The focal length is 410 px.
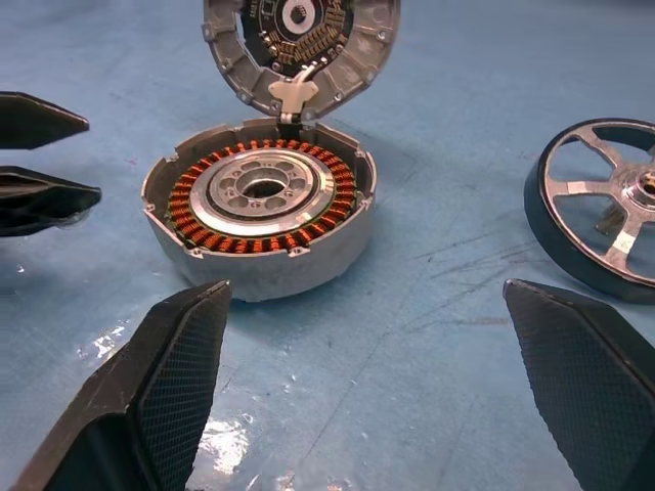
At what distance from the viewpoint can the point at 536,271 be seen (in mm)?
175

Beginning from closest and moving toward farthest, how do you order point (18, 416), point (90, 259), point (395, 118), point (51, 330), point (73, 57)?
point (18, 416) → point (51, 330) → point (90, 259) → point (395, 118) → point (73, 57)

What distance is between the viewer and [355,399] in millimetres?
140

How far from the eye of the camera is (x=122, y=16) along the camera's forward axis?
1.346 feet

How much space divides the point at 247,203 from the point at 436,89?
0.19 meters

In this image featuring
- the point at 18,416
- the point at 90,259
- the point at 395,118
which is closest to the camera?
the point at 18,416

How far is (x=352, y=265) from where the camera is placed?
180 mm

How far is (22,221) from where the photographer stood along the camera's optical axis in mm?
161

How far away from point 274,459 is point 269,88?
158 mm

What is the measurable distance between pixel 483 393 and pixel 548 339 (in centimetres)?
6.4

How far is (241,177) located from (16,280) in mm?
111

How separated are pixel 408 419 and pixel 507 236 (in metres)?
0.10

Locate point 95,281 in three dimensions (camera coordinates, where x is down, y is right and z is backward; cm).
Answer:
(1.6, -10.1, -17.6)

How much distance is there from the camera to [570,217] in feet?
0.65

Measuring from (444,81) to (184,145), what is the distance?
0.669ft

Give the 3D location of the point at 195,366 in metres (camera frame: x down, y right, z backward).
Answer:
(0.024, -0.025, -0.079)

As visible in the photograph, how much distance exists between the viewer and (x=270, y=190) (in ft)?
0.59

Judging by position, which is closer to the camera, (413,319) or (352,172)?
(413,319)

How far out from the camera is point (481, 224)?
19.5 cm

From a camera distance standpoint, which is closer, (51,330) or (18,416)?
(18,416)

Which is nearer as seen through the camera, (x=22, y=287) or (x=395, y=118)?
(x=22, y=287)

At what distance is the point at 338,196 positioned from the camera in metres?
0.17

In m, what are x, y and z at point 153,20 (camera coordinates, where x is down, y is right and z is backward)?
(-0.225, -0.172, -0.399)
